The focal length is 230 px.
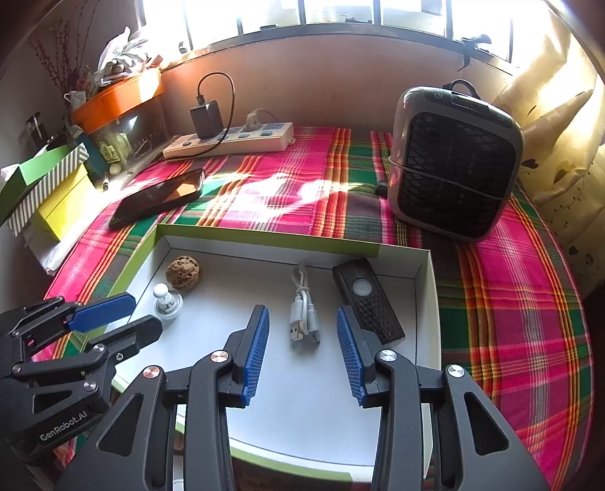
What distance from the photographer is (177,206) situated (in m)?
0.27

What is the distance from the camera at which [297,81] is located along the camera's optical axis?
370 mm

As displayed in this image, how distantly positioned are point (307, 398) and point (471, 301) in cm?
14.9

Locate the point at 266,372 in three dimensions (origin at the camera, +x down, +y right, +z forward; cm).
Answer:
(7.8, -2.2, 13.7)

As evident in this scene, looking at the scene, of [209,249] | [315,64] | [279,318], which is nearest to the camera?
[279,318]

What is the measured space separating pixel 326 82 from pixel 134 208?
403 mm

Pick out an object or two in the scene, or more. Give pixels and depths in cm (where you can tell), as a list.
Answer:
- grey heater (454,162): 14.1 cm
- coiled white USB cable (304,317)
- brown wrinkled nut (183,267): 16.6 cm
- charger (207,120): 33.4 cm
- white knob (166,300): 15.5 cm
- black remote (369,302): 13.9 cm

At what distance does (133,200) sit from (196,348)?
0.27 metres

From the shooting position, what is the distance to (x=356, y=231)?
0.695 ft

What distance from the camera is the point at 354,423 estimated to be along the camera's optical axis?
0.362 ft

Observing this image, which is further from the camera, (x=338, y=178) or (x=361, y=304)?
(x=338, y=178)

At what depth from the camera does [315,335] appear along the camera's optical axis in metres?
0.14

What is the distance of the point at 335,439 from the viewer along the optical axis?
105mm

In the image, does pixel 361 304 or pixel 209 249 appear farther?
pixel 209 249

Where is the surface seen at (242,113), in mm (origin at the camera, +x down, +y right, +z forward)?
(-315, -132, 446)

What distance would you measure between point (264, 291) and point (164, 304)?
81mm

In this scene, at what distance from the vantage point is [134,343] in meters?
0.10

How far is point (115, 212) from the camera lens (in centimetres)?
27.3
